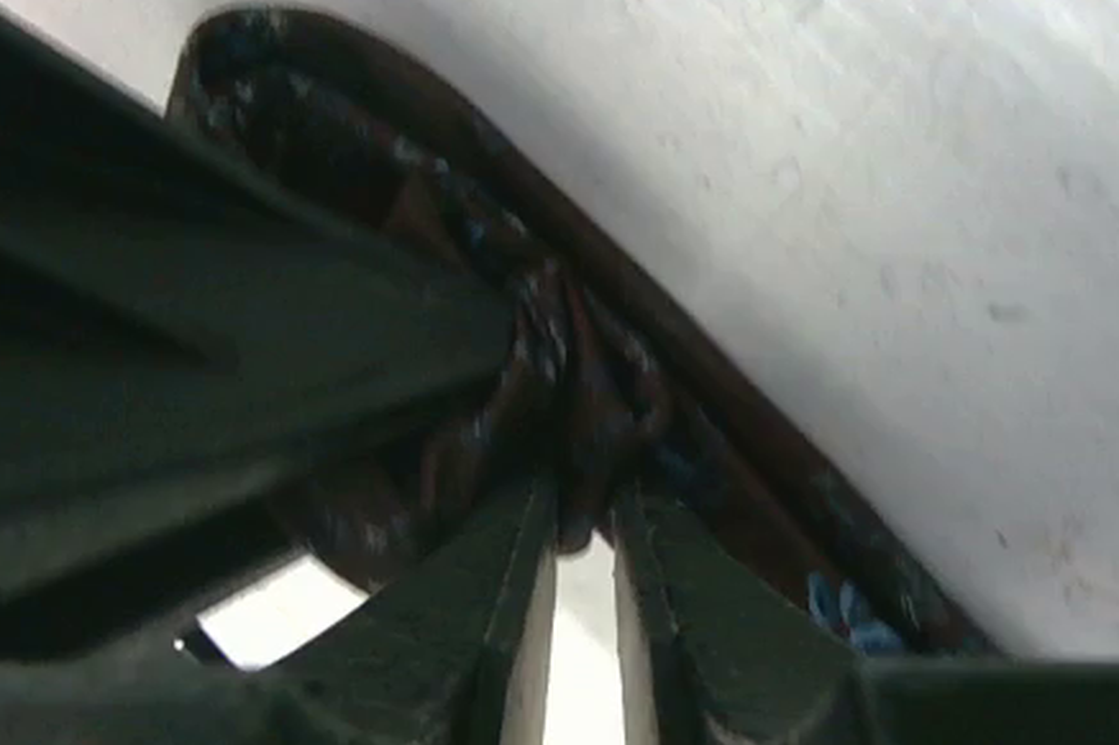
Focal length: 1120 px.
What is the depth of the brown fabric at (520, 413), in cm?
14.0
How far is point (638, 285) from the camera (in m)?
0.136
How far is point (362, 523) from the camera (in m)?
0.138
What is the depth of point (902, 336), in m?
0.118
